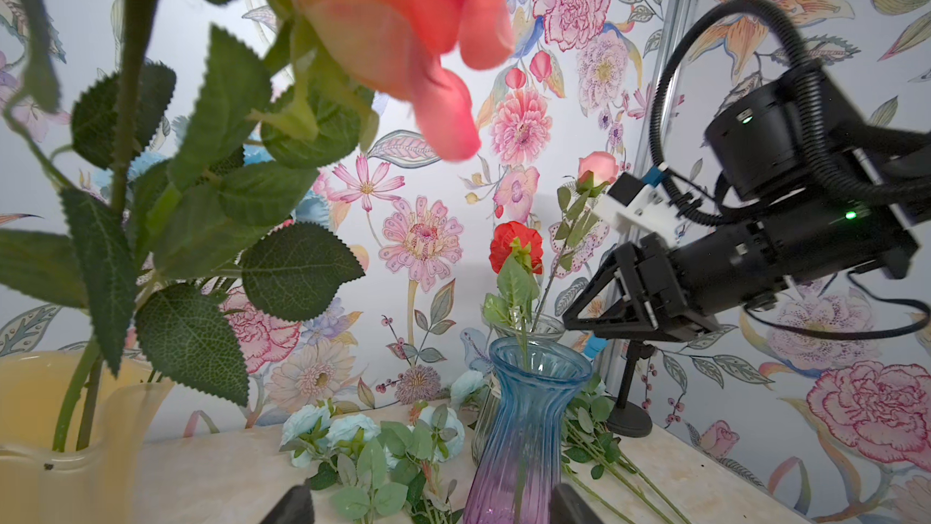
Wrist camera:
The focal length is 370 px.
Query: Should a hand pushing the red rose located at (511, 231) toward the gripper rest on its left side, camera's view?
Result: no
Query: With y measured downward from the top of the image, whose center has the higher y number, the vase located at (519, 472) or the red rose located at (511, 231)?
Result: the vase
